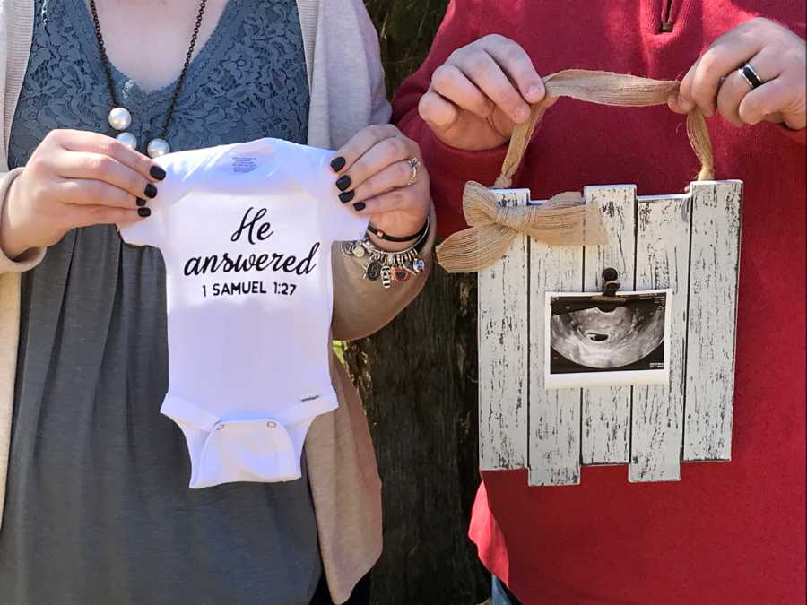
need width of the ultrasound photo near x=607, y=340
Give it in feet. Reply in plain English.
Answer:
Maybe 0.4ft.
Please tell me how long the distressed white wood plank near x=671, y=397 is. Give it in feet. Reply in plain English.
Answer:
I'd put the distressed white wood plank near x=671, y=397 at 0.9ft.
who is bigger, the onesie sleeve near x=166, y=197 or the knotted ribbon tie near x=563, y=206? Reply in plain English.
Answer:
Going with the knotted ribbon tie.
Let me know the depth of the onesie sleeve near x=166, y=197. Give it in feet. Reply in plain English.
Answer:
Depth: 4.5ft.
